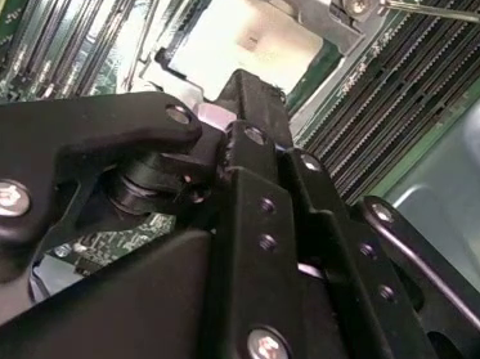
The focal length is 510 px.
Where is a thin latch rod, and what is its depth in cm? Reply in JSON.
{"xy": [474, 18], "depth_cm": 13.7}
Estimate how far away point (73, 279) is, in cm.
27.7
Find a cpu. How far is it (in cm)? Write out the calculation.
Position in the image: (237, 36)
Endpoints: (198, 21), (293, 87)
Apparent size = sqrt((293 - 198)^2 + (87 - 21)^2) = 116 px
Physical size: about 4.4 cm
Distance from the camera = focal length * physical size / apparent size = 510 * 4.4 / 116 = 19.3 cm
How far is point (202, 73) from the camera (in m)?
0.191
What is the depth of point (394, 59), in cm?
19.2
